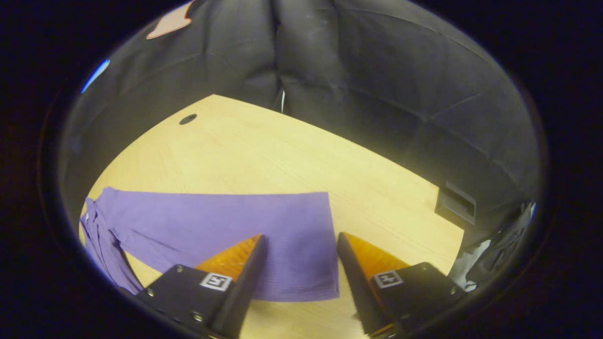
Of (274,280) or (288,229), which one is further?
(288,229)

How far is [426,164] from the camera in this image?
0.379m

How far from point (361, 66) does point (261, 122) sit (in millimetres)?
322

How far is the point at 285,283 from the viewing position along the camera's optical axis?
0.322 ft

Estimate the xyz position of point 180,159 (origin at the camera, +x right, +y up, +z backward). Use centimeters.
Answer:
(-21.1, 2.2, -22.0)

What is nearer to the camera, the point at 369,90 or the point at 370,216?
the point at 370,216

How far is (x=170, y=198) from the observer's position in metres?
0.152

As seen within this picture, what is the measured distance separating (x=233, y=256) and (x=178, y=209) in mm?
111

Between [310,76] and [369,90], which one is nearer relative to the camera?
[369,90]

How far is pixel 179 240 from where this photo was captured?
0.114m

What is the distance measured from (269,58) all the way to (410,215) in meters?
0.632

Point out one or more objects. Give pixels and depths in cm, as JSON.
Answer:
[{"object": "pale wooden table", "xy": [290, 154], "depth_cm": 21.5}, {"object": "long purple knit sleeve", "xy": [220, 229], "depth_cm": 13.3}]

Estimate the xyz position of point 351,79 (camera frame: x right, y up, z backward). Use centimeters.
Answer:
(14.1, 29.0, -36.9)

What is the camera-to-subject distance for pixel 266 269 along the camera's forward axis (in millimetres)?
107

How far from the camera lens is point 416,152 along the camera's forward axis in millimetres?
384

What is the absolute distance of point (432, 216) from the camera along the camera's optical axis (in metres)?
0.134

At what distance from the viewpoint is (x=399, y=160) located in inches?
17.32

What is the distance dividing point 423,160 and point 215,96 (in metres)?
0.704
